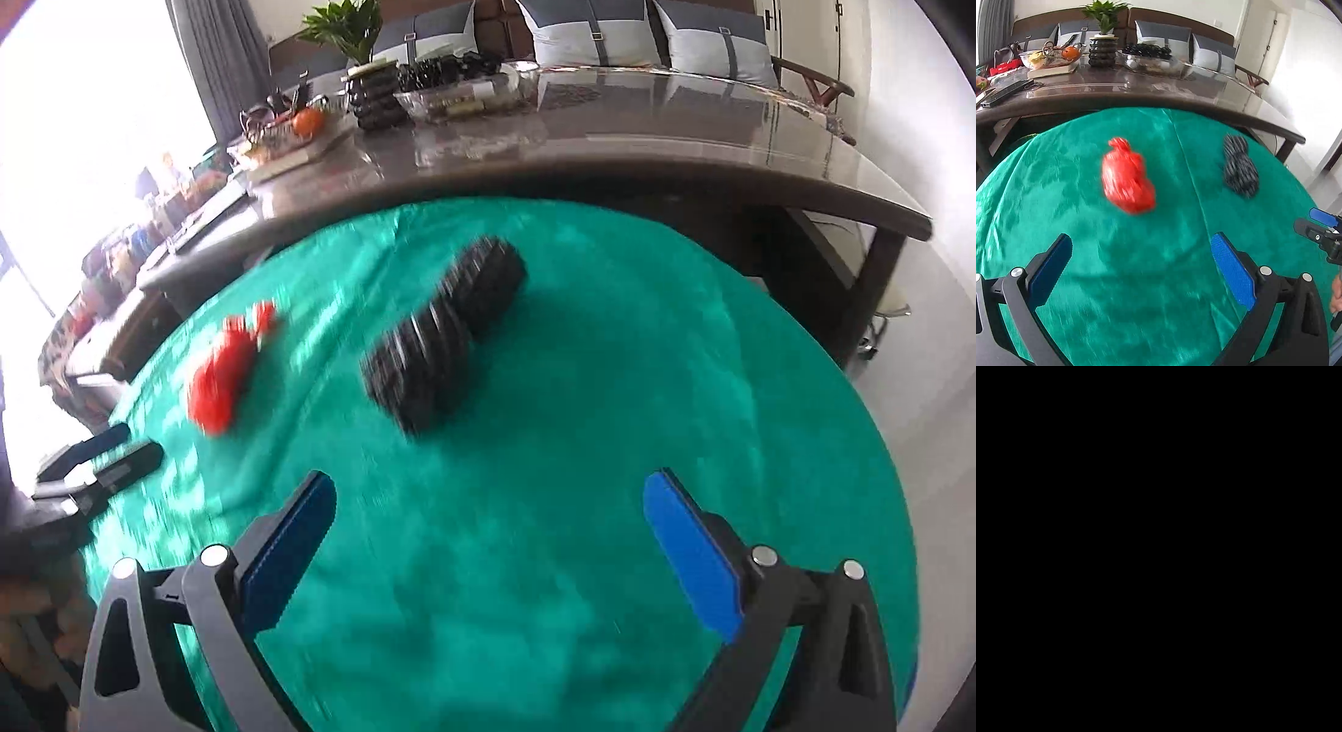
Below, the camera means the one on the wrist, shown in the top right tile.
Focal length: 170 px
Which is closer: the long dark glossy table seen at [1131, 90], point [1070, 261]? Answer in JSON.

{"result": "point [1070, 261]"}

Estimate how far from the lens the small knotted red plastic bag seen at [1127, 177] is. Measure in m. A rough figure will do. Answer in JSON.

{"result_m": 0.17}

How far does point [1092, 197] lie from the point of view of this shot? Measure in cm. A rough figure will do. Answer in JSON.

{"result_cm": 18}

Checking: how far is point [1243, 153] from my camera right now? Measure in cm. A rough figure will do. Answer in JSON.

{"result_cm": 24}

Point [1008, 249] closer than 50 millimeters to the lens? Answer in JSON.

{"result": false}

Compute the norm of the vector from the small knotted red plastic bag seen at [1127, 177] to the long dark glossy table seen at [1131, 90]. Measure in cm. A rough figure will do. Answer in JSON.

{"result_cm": 27}

